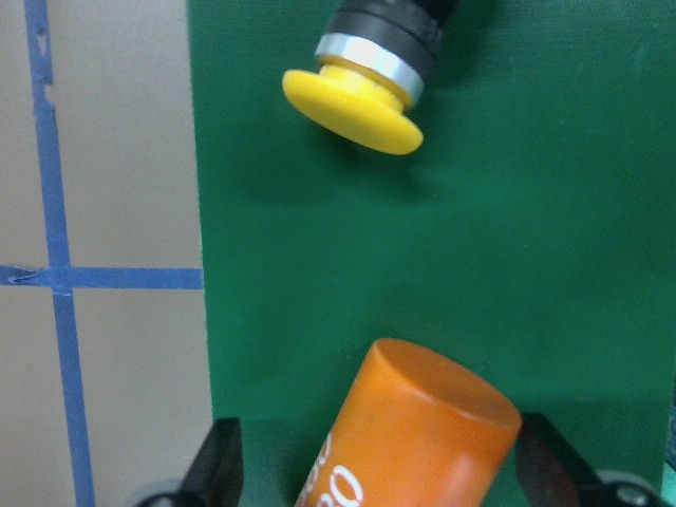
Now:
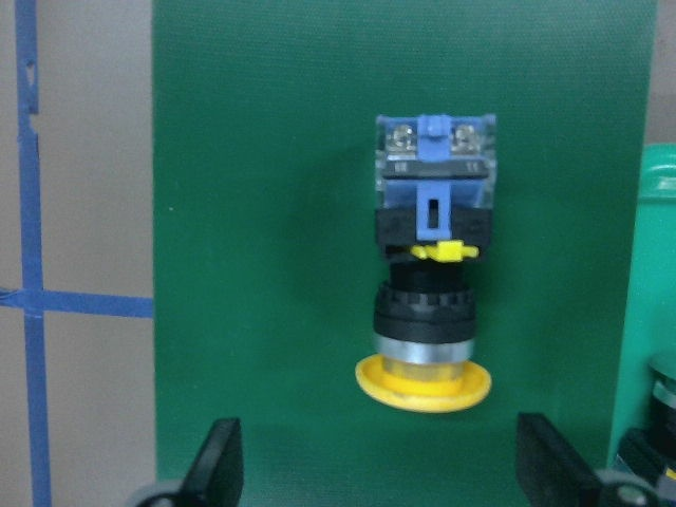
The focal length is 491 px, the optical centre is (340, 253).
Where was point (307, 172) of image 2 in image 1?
hidden
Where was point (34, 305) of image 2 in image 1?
[62, 283]
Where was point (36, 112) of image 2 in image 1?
[51, 82]
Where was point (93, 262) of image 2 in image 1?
[120, 235]
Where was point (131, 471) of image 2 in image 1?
[172, 446]
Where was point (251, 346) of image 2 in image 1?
[305, 301]
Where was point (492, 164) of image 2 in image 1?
moved
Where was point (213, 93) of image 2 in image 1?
[252, 34]
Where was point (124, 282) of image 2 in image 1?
[153, 253]
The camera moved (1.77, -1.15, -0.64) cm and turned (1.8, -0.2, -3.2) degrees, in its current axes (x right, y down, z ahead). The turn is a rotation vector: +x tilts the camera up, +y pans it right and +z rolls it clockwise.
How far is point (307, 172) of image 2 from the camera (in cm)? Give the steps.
In image 1: hidden, so can't triangulate
Depth by eye ≈ 15.6 cm
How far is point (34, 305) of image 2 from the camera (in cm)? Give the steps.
In image 1: (62, 283)
Lens distortion: small
With the camera's turn undone = (62, 283) rotated by (-1.8, 0.2, 3.2) degrees = (62, 283)
Shift in x = 62 - 34 = 28 px
Pixels from centre = 62 - 340 = -278 px
Depth = (focal length × move right - pixels from centre × move ahead) / shift = (491 × 1.77 - (-278) × (-0.64)) / 28 = (869.07 - 177.92) / 28 = 691.15 / 28 = 24.7 cm
